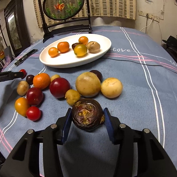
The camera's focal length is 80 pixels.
Checking the dark purple mangosteen near column 87, row 115 against the dark wooden stand near column 66, row 28, the one with less depth is the dark purple mangosteen.
The range from the camera to the red plum near column 60, row 87 is fourteen centimetres.
The image puts the spot at pixel column 57, row 56 at a depth of twenty-seven centimetres.
